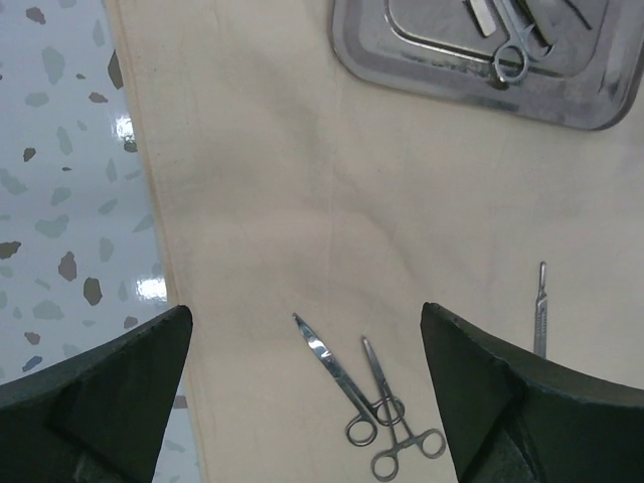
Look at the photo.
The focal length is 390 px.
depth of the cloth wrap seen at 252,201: 28.2 cm.
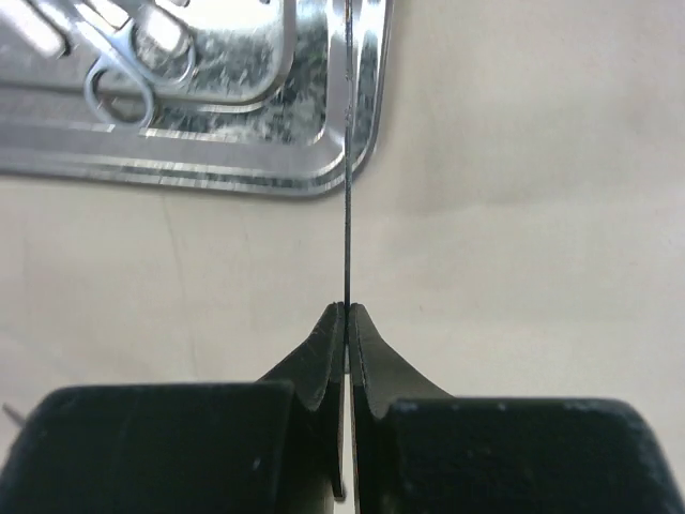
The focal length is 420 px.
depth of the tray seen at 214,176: 19.0 cm.
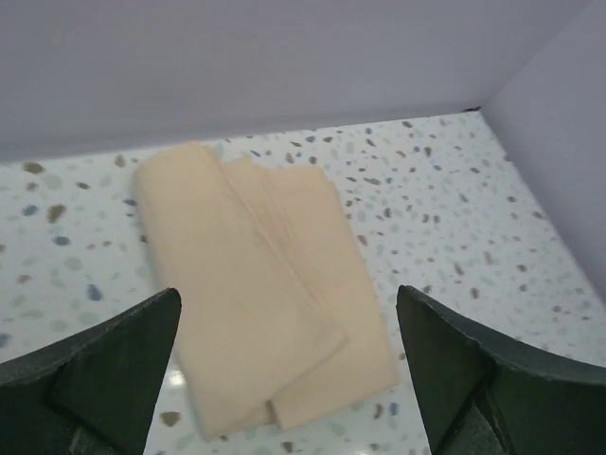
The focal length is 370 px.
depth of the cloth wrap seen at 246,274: 44.1 cm.
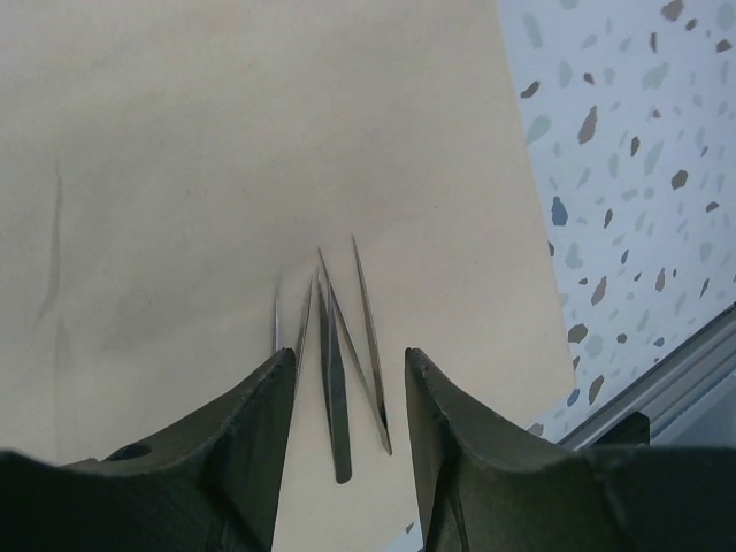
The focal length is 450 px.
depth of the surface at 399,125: 20.6 cm.
